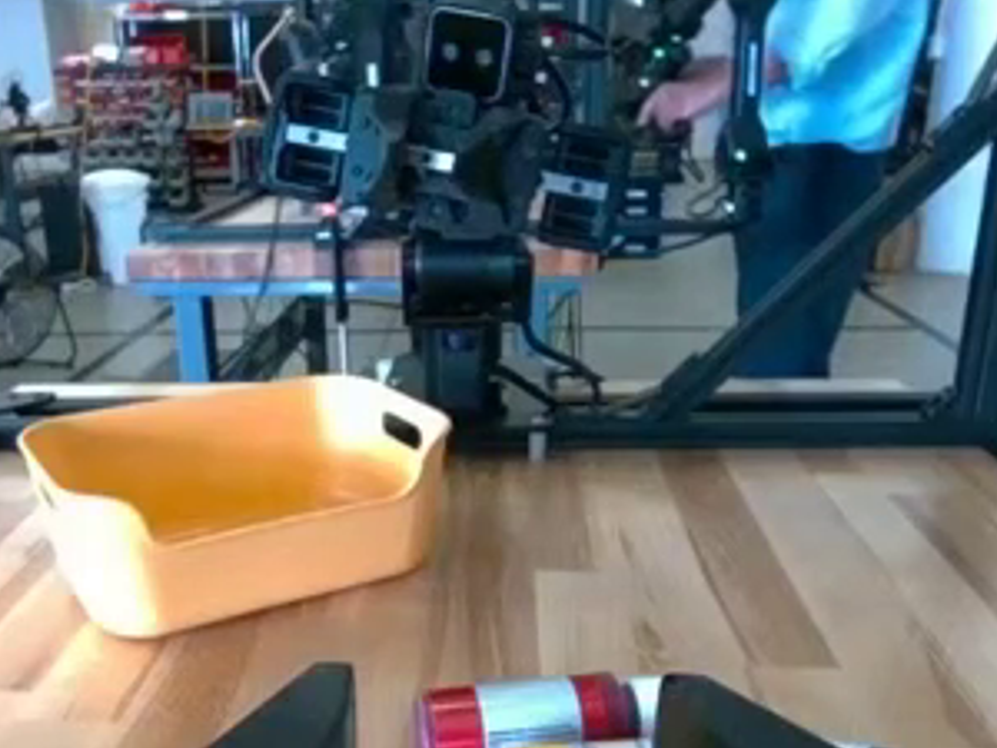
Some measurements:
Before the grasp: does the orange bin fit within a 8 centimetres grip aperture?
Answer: nope
